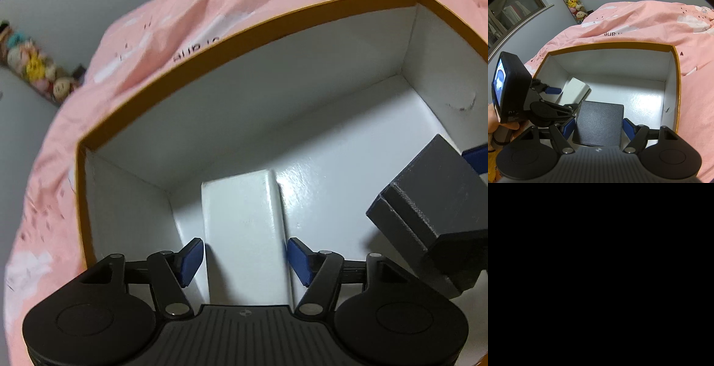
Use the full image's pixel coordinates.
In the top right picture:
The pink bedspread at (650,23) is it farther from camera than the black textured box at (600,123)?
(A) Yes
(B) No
(A)
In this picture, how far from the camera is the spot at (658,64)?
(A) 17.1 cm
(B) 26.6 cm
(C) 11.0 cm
(A)
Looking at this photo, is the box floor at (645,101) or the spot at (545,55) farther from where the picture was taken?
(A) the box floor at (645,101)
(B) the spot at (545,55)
(B)
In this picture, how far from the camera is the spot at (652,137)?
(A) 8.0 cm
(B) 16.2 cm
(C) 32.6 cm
(A)
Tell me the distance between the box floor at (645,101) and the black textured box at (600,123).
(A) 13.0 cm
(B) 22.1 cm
(A)
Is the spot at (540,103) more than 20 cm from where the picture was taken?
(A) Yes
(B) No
(B)
